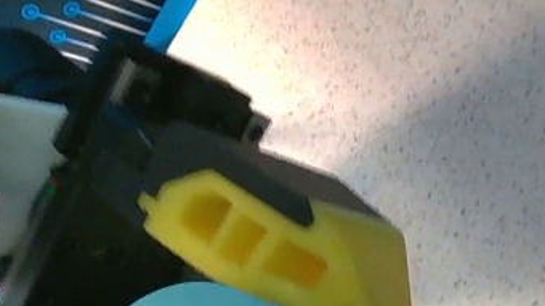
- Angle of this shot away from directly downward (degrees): 47
